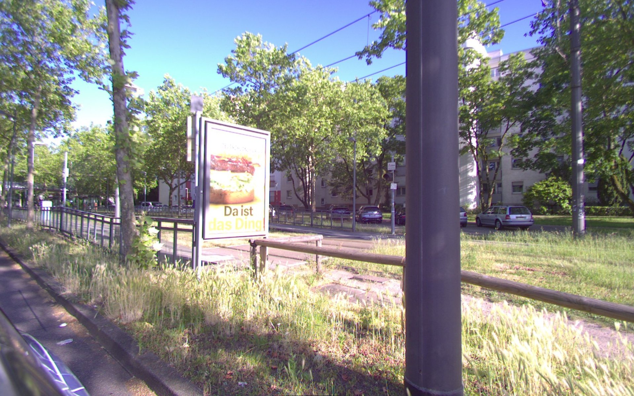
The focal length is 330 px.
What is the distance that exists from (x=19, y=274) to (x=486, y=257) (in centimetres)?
1068

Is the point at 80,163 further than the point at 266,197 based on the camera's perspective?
Yes

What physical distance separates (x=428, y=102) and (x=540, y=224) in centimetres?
2608

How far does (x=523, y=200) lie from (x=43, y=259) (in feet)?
125

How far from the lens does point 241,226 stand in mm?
5845

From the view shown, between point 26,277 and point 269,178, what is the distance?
530cm

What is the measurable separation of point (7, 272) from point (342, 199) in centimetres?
4603

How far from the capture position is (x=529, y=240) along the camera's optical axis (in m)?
12.1

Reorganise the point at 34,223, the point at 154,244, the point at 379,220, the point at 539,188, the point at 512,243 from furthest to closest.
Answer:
the point at 539,188 → the point at 379,220 → the point at 34,223 → the point at 512,243 → the point at 154,244

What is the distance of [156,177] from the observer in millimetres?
54074

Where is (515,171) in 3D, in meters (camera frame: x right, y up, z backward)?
(23.48, 2.85, -37.92)

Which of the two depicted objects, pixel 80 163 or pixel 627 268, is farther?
pixel 80 163

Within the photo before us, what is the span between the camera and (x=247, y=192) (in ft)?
19.4

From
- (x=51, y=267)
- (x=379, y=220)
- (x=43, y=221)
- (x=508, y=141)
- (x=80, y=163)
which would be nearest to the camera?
(x=51, y=267)

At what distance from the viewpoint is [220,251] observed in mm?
9619

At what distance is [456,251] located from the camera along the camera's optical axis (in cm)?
948

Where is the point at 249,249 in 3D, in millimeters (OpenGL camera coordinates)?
(-1940, -1585, -10180)

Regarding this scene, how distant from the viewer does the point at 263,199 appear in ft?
20.4

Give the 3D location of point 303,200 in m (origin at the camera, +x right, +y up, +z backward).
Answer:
(-1.27, -0.60, -51.09)

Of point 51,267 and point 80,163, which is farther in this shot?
point 80,163

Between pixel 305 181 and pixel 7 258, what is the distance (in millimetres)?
37438

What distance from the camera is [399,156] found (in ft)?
130

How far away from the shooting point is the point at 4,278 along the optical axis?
21.5 ft
